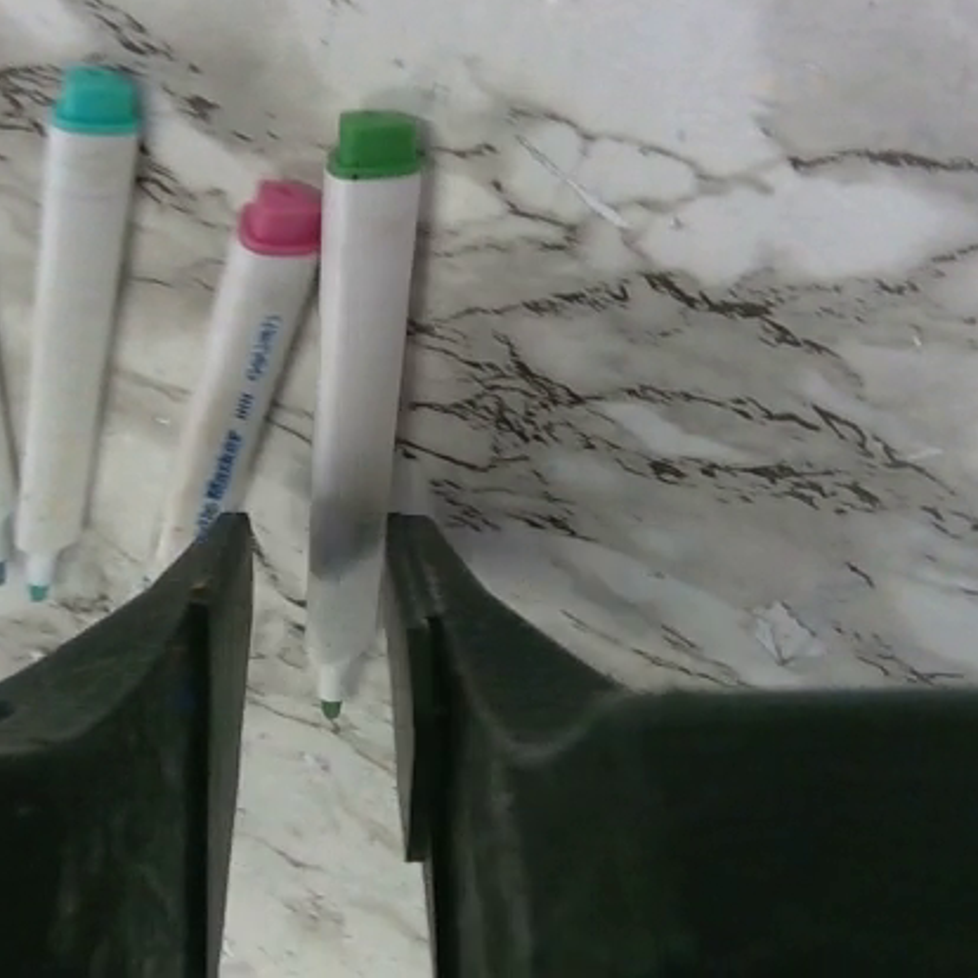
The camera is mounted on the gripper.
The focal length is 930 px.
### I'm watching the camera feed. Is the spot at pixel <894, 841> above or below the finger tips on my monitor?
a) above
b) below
b

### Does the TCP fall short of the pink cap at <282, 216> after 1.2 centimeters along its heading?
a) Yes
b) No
a

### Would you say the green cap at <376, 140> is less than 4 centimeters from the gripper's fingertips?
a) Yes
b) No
b

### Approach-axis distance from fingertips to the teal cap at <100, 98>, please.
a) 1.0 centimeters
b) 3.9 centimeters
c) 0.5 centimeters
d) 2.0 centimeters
b

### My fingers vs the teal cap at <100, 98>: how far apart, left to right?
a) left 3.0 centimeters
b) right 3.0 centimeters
a

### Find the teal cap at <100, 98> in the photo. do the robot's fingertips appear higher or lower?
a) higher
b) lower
b

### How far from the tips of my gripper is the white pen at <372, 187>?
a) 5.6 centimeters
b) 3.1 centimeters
a

